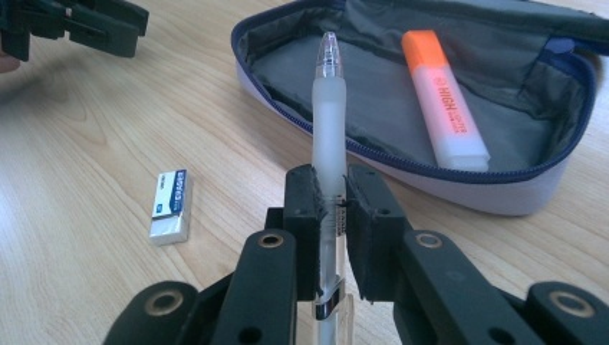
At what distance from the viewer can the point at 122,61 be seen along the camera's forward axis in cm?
29.3

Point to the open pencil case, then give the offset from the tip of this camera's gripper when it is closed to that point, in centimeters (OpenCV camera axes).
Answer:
(517, 194), offset (8.9, 0.4, 3.0)

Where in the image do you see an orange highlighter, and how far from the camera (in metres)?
[443, 101], 0.183 metres

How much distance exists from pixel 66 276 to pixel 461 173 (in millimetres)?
206

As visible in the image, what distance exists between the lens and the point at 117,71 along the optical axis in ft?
0.931

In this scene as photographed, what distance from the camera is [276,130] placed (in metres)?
0.218

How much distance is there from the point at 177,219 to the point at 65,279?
0.067 meters

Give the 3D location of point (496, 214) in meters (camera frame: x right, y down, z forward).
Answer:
(0.102, 0.023, 0.165)

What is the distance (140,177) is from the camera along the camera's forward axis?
0.203 meters

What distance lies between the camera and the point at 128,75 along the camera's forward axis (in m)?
0.278

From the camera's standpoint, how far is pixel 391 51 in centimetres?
24.3

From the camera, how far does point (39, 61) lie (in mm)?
308

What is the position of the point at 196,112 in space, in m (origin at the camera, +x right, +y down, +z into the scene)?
(-0.082, -0.045, 0.237)

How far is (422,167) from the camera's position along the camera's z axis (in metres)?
0.142

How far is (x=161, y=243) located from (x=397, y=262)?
0.457 feet

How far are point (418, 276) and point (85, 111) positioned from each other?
28.5cm

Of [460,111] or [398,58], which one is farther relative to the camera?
[398,58]

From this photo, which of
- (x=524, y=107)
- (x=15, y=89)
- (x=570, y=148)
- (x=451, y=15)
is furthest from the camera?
(x=15, y=89)

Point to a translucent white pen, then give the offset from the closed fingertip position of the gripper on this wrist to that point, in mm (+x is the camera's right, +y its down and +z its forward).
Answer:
(329, 114), offset (0, -27, -4)

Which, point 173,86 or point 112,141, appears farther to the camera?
point 173,86
